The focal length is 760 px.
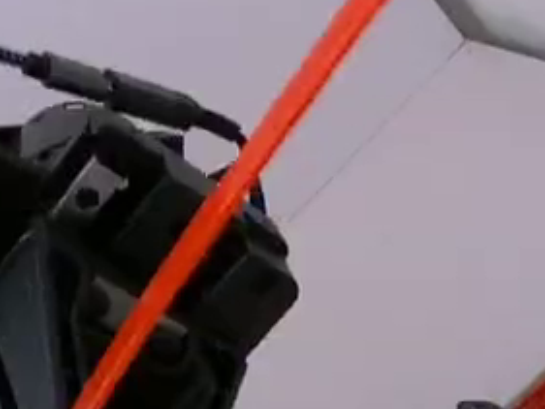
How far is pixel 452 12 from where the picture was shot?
91.5cm

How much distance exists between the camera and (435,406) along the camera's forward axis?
2.068ft

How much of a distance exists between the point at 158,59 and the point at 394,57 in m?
0.284

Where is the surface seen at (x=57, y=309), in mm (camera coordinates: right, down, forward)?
(-47, 23, 162)

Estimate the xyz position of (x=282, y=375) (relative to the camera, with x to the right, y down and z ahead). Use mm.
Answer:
(8, 169, 770)

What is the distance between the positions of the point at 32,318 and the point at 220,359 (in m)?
0.053

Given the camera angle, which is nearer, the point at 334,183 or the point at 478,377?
the point at 478,377

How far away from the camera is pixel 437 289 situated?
70.9 centimetres

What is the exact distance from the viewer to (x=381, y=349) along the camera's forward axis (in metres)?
0.705

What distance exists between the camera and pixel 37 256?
0.168 m

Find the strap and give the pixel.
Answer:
(371, 8)

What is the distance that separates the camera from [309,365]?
75.1cm

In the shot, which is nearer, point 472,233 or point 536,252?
point 536,252

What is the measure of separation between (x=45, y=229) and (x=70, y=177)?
1.9cm

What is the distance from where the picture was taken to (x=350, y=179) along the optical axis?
0.912m

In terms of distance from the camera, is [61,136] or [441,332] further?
[441,332]

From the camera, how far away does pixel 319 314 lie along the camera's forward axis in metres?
0.791

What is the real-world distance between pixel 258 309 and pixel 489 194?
23.04 inches
